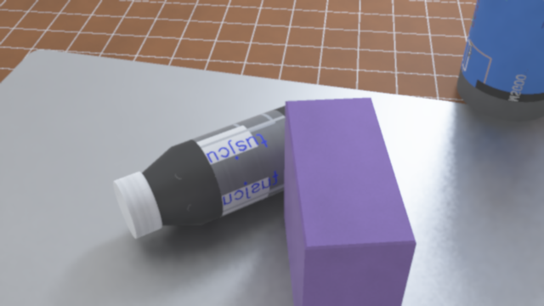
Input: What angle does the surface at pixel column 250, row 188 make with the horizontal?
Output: ~81°
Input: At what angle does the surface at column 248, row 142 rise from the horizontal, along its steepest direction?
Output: ~19°
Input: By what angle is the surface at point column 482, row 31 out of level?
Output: ~90°
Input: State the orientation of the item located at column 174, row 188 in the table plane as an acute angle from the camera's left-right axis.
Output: ~30°
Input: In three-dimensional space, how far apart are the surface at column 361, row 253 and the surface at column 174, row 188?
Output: ~4 inches
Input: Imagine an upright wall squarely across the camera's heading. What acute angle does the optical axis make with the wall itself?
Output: ~48°
